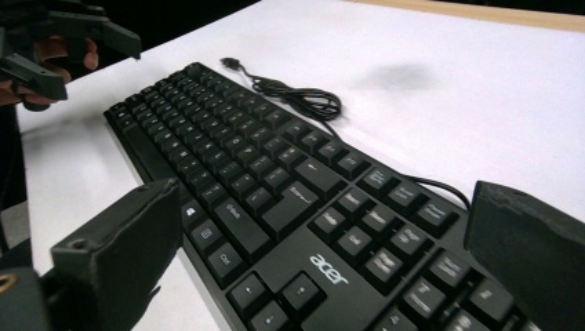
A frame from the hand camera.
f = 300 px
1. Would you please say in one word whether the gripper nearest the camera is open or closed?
Open
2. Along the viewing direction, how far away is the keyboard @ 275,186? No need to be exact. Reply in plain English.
Looks like 20 centimeters.
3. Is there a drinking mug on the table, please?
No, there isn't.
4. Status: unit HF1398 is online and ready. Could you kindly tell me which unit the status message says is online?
HF1398
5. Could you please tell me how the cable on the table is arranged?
The cable is bundled up in a coil.
